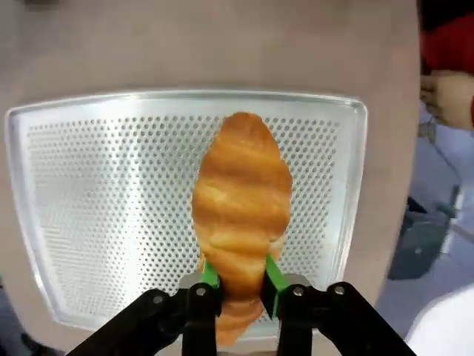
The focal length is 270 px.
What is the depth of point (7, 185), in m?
0.257
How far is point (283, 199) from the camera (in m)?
0.122
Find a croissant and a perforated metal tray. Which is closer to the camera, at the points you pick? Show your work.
Croissant: at (242, 189), depth ≈ 11.5 cm
Perforated metal tray: at (104, 166), depth ≈ 25.9 cm
Compare the depths: 11.5 < 25.9
Answer: croissant
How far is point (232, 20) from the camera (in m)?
0.228
